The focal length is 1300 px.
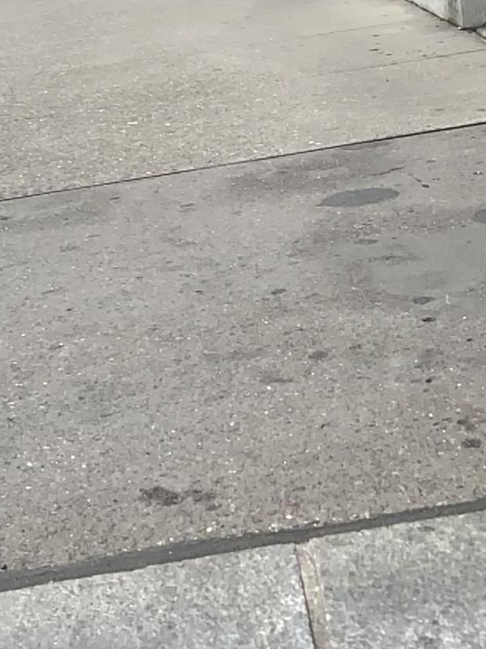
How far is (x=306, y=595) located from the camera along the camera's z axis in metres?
1.36

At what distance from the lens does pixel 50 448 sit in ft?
6.03

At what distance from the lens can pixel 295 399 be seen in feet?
6.20

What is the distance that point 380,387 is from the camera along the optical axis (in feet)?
6.20

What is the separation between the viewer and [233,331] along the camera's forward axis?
223 cm

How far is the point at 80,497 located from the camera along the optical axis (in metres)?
1.67

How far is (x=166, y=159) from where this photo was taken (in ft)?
12.7

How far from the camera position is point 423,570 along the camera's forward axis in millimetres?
1372
